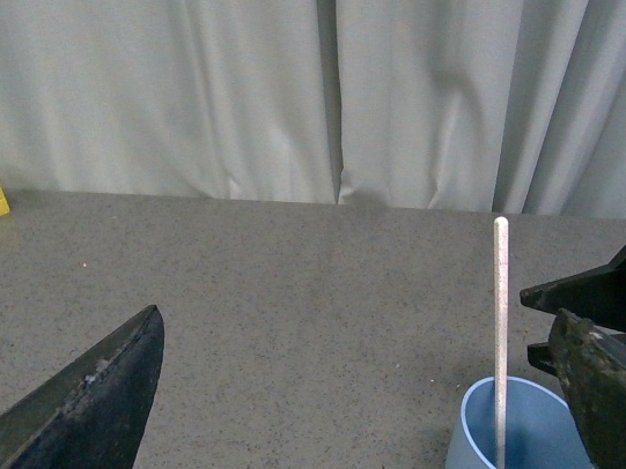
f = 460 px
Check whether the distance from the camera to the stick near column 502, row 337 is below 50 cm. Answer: yep
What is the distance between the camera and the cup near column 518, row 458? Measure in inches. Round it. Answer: 13 in
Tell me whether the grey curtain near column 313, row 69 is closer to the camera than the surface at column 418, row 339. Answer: nope
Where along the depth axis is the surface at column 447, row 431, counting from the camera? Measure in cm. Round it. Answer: 39 cm
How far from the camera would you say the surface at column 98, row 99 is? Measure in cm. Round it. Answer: 60 cm
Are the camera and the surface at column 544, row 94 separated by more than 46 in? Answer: nope
